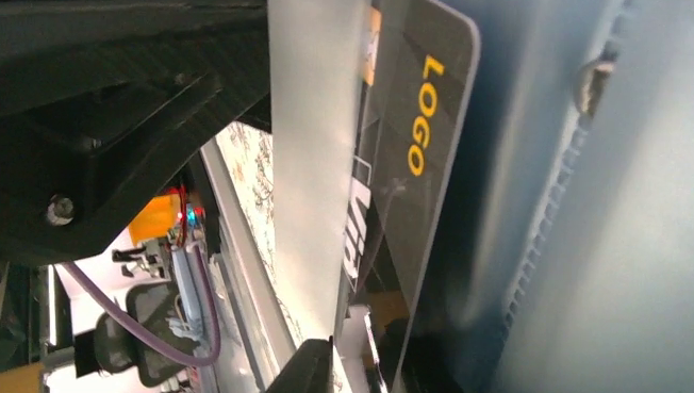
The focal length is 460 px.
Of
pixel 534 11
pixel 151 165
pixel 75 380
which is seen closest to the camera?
pixel 534 11

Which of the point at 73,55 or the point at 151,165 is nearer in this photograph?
the point at 73,55

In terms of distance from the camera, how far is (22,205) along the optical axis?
9.6cm

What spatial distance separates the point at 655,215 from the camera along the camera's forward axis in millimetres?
45

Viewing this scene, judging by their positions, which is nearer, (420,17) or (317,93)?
(420,17)

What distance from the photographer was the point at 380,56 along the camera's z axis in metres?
0.070

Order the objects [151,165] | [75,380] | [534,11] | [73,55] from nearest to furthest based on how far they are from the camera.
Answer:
[534,11], [73,55], [151,165], [75,380]

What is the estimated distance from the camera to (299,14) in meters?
0.080

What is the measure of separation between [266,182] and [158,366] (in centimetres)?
231.4

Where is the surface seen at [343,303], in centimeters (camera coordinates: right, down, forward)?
(-0.1, 2.4, 10.4)

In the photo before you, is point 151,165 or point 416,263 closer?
point 416,263

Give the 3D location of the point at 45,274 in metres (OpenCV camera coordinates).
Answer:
(-2.375, 0.612, 3.637)

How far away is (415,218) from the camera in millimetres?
68

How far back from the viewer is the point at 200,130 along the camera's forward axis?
0.097m

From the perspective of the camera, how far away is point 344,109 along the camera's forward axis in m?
0.083

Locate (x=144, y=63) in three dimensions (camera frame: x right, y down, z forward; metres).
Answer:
(-0.034, -0.023, 0.078)

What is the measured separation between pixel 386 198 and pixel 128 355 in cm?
246.8

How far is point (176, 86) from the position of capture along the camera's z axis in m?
0.104

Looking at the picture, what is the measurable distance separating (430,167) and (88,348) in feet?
11.323

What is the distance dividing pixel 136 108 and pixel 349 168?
5.6 centimetres

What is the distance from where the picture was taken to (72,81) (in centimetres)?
7.6

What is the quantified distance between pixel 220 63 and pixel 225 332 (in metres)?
0.361

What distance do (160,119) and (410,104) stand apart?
0.062 meters
